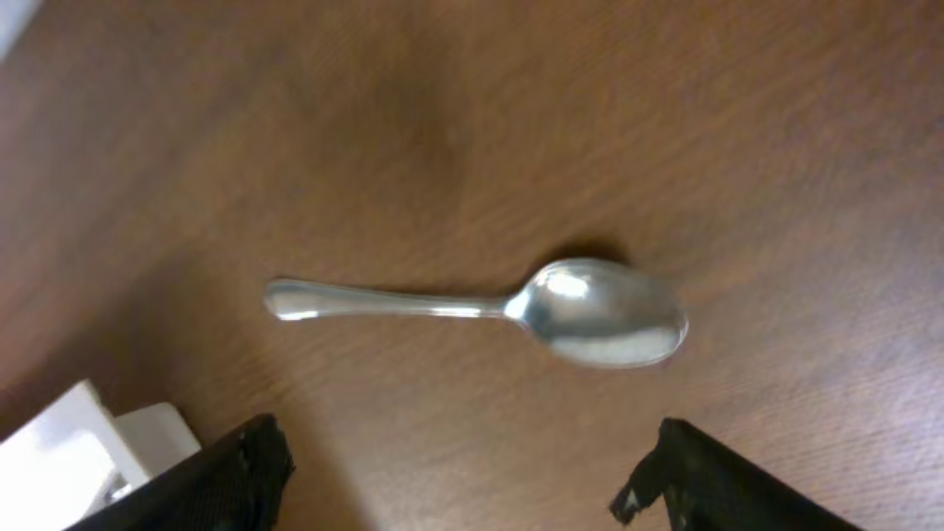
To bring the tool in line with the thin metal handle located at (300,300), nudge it left.
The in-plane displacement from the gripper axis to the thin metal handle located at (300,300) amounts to 8.4 cm left and 4.4 cm down.
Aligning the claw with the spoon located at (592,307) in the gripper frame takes 4.8 cm right and 2.2 cm down.
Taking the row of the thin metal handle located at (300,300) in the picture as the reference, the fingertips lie below it.
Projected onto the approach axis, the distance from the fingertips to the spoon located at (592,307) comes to 9.2 cm.
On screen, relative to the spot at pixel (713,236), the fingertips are lower.
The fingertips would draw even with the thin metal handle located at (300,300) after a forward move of 13.6 cm.
